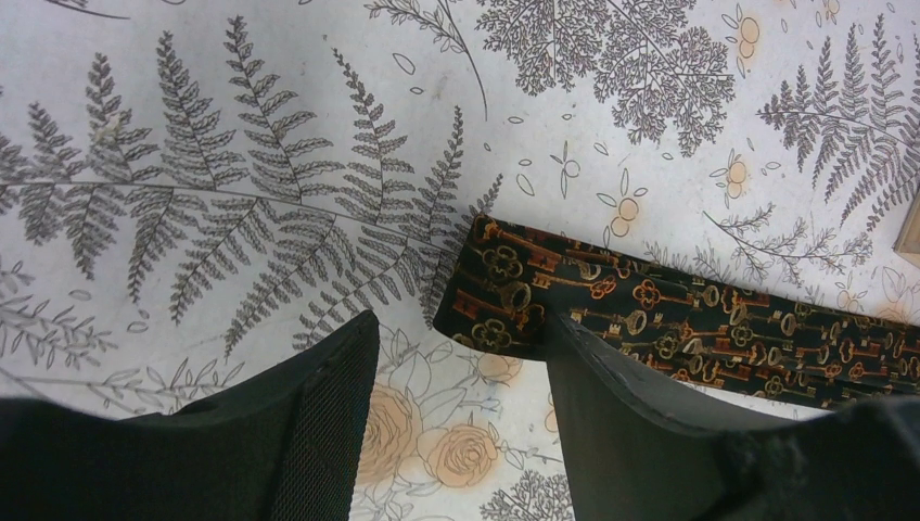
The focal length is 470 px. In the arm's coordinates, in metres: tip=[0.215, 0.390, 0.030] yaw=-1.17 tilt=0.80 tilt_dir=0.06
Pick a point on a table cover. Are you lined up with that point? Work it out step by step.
Table cover: pixel (218, 163)
Spot straight below the gripper: (453, 317)
Offset right in the image ~ -0.070 m
Offset up in the image ~ 0.050 m
Image right, in the arm's axes = (cos(yaw), sin(yaw)) = (cos(-1.17), sin(-1.17)) = (0.390, -0.921)
Image up, in the arm's axes = (-sin(yaw), cos(yaw)) = (0.921, 0.390)
Move = offset right * image right + offset up * image up = -0.070 * (0.390, -0.921) + 0.050 * (0.921, 0.390) = (0.019, 0.084) m
Target = tip + move = (0.215, 0.390) + (0.019, 0.084) = (0.234, 0.474) m
Length of the move = sqrt(0.019**2 + 0.084**2) = 0.086 m
Lined up (within 0.02 m)? 0.086 >= 0.02, so no
